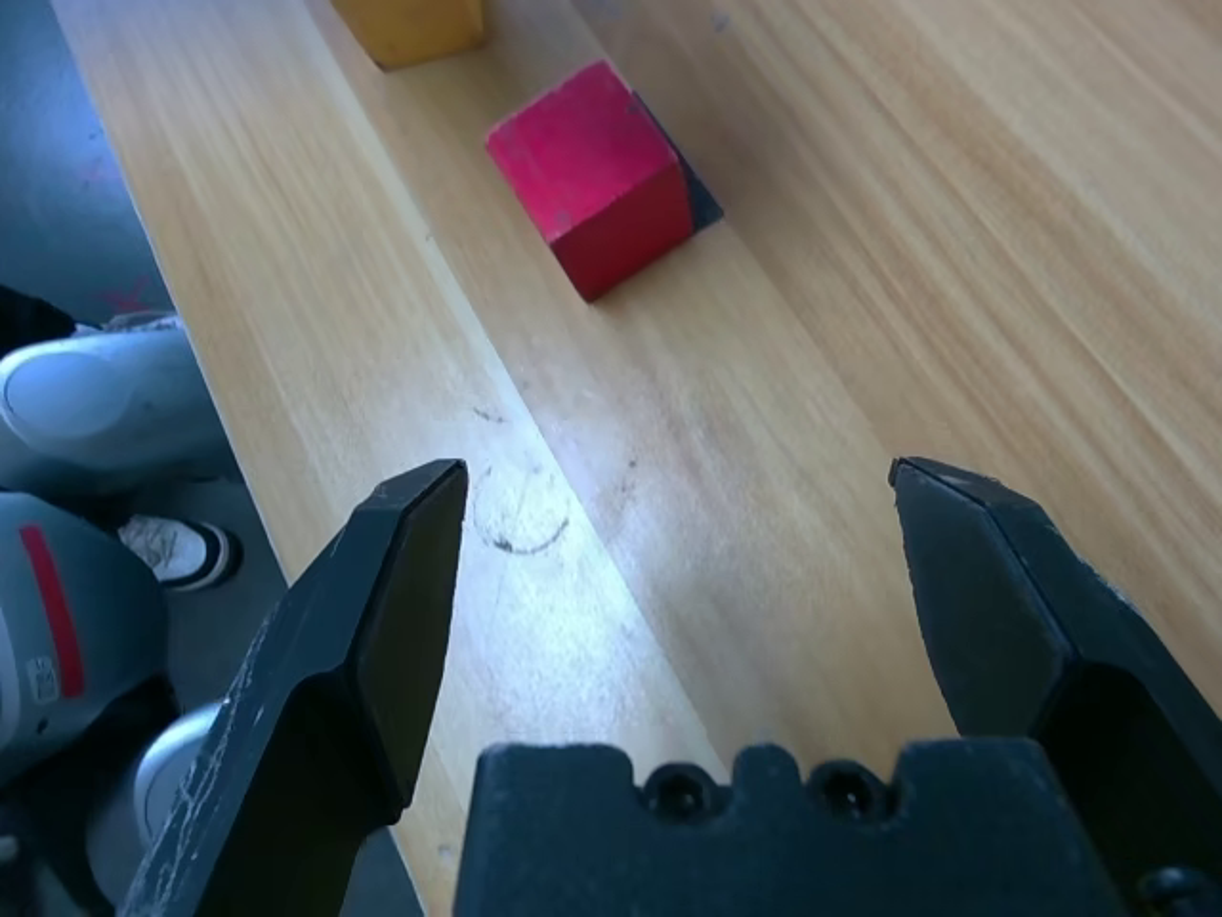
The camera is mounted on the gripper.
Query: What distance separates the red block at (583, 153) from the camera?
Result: 7.7 in
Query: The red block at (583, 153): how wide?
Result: 1.6 in
